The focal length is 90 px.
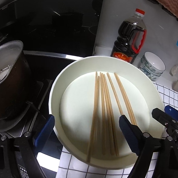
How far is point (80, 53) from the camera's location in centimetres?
35.1

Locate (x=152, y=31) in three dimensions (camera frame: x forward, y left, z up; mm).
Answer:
(269, -274, 247)

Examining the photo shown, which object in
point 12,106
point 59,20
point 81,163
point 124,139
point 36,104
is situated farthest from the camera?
point 59,20

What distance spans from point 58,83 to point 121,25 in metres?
0.27

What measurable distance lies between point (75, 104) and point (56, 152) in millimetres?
128

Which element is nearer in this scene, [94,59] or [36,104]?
[36,104]

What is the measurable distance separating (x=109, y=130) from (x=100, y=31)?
37.1cm

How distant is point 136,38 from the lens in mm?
250

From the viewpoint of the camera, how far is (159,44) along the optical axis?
0.30 meters

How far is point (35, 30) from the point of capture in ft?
0.92

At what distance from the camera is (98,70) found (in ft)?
0.97

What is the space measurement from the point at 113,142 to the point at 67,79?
0.20 meters

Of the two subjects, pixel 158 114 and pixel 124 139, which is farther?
pixel 124 139

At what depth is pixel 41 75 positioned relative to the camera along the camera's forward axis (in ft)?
0.97

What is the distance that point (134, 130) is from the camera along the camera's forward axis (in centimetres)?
7.6

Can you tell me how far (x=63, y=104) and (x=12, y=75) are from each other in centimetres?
13.7

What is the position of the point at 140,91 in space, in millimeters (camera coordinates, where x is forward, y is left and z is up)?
(280, -175, -8)

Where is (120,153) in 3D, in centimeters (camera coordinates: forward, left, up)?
(16.8, -7.4, -14.8)

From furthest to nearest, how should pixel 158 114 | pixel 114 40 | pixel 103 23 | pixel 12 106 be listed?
pixel 114 40
pixel 103 23
pixel 12 106
pixel 158 114

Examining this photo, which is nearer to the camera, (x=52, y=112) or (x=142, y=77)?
(x=52, y=112)

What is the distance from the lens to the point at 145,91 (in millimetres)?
263

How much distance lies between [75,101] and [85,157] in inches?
5.46

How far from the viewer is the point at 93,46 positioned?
0.32m
